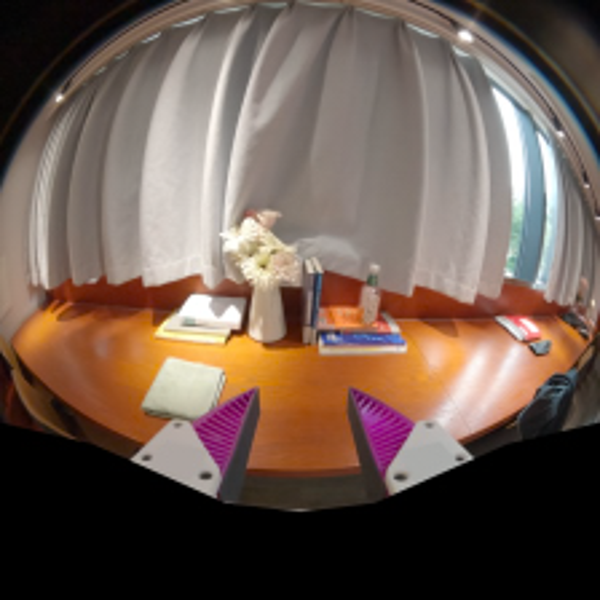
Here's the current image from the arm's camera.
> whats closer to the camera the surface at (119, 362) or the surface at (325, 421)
The surface at (325, 421) is closer.
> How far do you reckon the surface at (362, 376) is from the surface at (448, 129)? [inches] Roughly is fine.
It's about 37 inches.
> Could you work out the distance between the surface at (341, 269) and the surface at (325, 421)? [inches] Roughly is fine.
Roughly 21 inches.
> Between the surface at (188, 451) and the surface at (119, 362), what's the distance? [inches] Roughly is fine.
Approximately 30 inches.
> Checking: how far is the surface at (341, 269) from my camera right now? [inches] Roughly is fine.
I'd say 33 inches.
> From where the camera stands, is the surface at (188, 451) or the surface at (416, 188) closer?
The surface at (188, 451), it seems.
